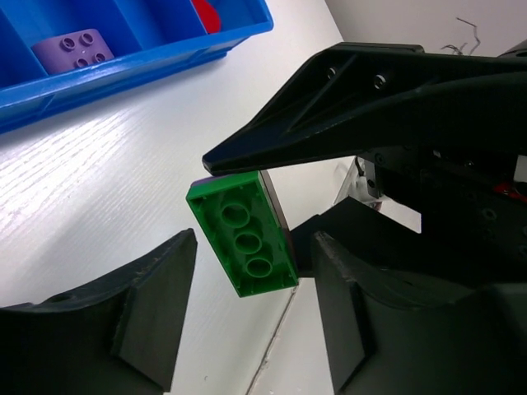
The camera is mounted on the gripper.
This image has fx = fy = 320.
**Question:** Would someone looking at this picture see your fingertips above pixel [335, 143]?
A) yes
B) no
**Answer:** B

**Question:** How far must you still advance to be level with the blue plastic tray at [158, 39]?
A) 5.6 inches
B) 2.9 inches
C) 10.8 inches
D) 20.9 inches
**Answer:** C

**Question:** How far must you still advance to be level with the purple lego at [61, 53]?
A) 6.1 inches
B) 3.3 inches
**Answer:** A

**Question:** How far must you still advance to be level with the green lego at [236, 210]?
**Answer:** 0.2 inches

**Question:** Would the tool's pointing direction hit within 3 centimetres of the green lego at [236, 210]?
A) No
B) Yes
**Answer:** B

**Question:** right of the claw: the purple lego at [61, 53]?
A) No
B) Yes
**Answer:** A

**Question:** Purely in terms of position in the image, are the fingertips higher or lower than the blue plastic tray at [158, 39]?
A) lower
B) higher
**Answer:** A

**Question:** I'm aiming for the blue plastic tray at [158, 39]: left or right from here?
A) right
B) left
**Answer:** B

